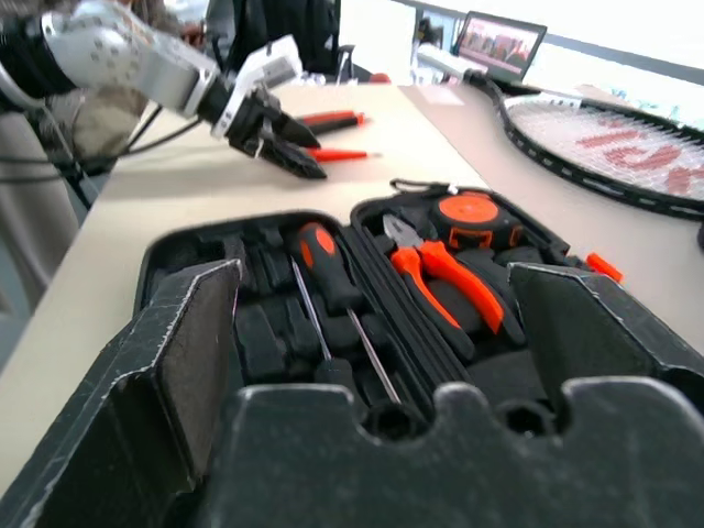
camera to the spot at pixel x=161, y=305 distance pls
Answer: ~3 inches
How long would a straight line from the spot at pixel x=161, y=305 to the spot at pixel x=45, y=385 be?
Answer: ~9 inches
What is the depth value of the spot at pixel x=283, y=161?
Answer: ~17 inches
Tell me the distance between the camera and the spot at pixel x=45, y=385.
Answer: ~10 inches
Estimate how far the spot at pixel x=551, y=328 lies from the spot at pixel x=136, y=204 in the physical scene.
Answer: ~15 inches
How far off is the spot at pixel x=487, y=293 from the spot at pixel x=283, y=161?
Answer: ~10 inches
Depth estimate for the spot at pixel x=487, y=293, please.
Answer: ~11 inches
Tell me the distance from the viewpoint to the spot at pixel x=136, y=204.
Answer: ~16 inches
